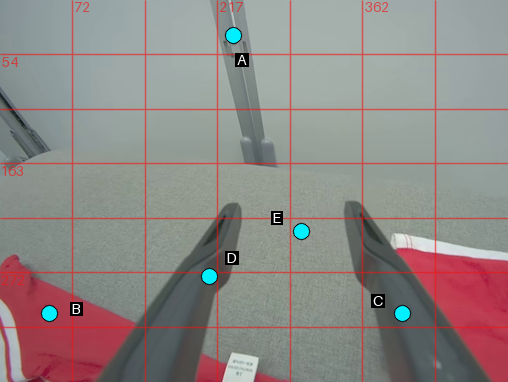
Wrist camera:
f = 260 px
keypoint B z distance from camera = 307 millimetres
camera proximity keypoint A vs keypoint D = keypoint D
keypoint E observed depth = 353 millimetres
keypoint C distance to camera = 62 millimetres
